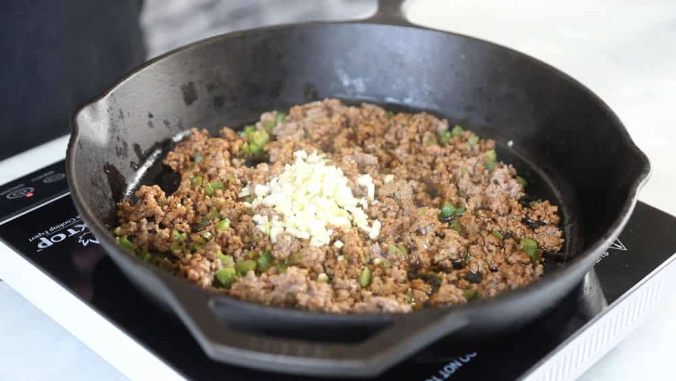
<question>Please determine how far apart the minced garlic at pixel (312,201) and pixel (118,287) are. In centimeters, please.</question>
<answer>12.0</answer>
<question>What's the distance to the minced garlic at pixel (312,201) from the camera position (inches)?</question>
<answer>22.8</answer>
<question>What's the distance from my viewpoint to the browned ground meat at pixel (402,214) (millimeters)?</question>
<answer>581</answer>
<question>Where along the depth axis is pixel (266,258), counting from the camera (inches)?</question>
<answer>21.3</answer>
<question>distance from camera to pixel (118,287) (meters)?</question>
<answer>0.522</answer>
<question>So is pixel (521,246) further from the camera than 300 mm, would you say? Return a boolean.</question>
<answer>True</answer>
